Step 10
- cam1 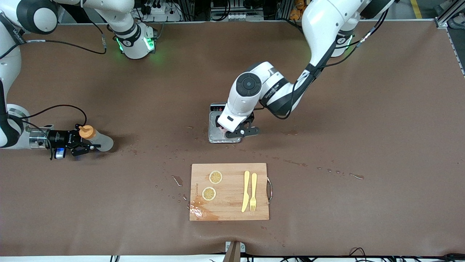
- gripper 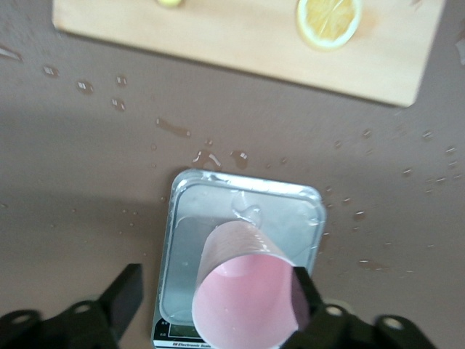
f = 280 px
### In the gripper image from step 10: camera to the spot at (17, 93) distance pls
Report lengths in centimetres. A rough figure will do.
Somewhere near 24 centimeters.

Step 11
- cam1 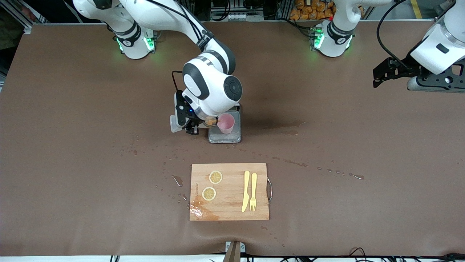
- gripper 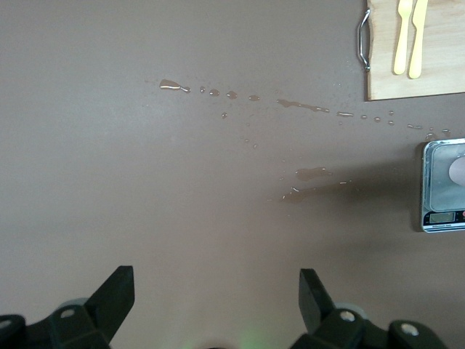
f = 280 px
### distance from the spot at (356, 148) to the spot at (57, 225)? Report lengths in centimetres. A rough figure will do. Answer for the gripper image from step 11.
69 centimeters or so.

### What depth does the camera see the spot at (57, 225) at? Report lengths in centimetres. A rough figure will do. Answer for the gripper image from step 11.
Roughly 64 centimeters.

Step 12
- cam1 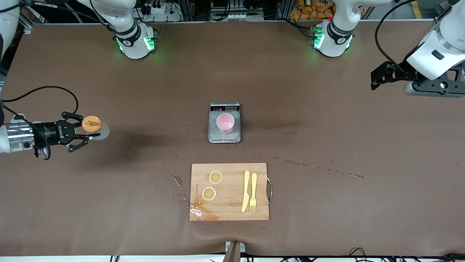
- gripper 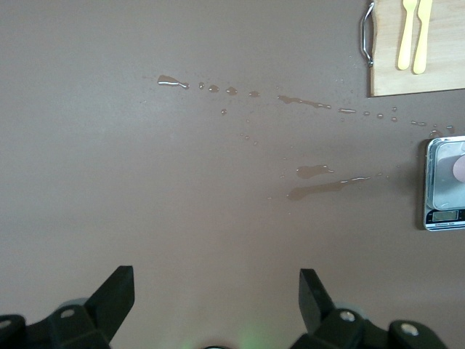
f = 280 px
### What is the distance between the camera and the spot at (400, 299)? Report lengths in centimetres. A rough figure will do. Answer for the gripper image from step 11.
Around 67 centimeters.

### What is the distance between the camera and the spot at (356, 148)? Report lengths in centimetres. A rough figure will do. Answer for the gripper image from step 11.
The camera is 61 centimeters from the spot at (356, 148).

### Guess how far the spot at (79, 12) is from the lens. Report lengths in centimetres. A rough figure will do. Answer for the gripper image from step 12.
54 centimeters or so.

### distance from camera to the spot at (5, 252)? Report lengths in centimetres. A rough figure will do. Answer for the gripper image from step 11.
Close to 65 centimeters.

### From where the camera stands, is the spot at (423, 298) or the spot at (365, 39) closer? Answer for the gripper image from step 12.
Should be the spot at (365, 39).

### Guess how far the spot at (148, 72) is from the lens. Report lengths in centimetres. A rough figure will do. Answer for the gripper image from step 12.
Looks like 57 centimeters.

